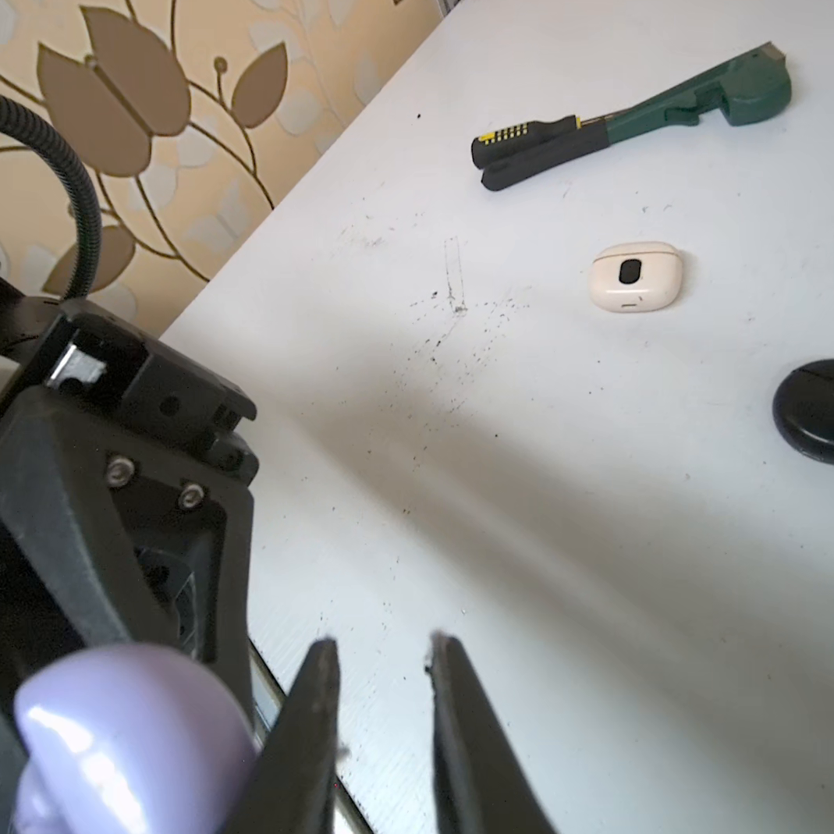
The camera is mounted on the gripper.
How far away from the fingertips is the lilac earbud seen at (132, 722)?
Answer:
~0.04 meters
